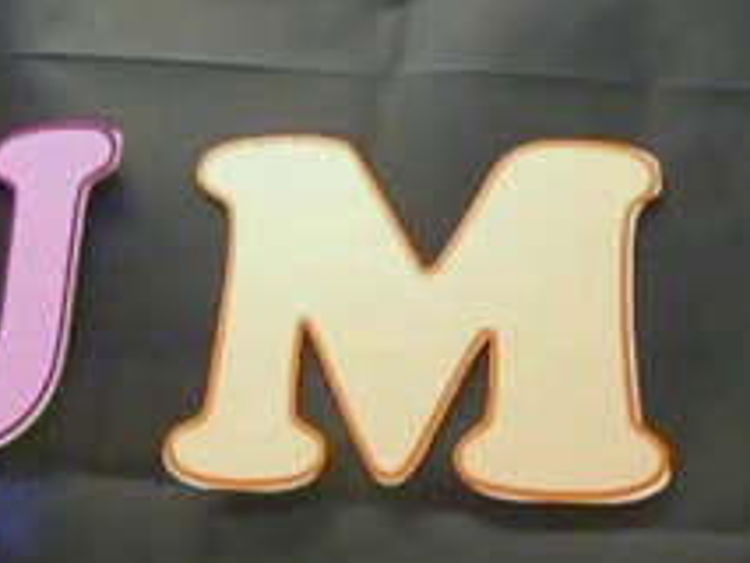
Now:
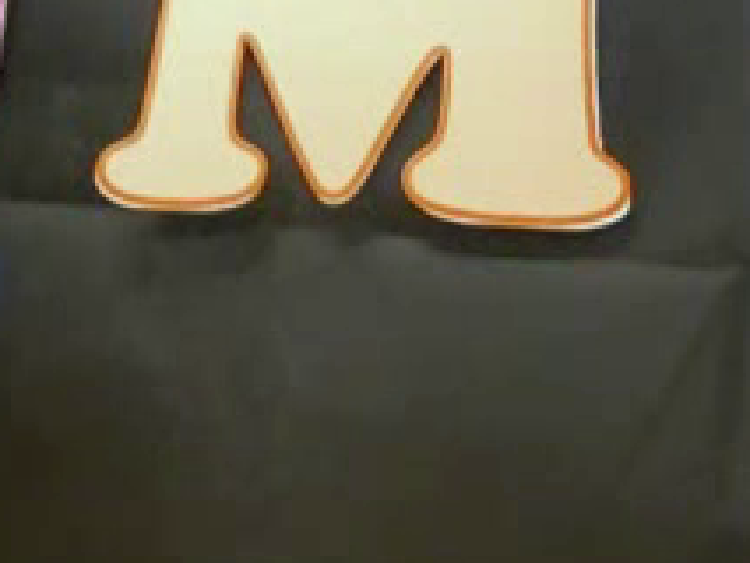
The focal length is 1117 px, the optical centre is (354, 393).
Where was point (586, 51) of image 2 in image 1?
[624, 328]
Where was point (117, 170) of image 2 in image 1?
[185, 451]
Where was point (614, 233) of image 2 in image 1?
[654, 504]
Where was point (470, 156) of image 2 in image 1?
[517, 436]
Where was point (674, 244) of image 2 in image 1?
[710, 510]
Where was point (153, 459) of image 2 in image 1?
out of view
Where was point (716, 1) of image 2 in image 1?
[745, 267]
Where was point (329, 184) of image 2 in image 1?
[385, 465]
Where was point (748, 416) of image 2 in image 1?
out of view
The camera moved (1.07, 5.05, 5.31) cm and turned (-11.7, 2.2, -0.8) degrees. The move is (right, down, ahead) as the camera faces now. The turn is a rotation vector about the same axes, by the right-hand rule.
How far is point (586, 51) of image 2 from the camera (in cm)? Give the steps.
Same point in image 1: (624, 328)
Lens distortion: too large to triangulate
Estimated depth ≈ 71.1 cm
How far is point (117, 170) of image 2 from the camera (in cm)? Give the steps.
Same point in image 1: (185, 451)
Lens distortion: too large to triangulate
Estimated depth ≈ 76.6 cm
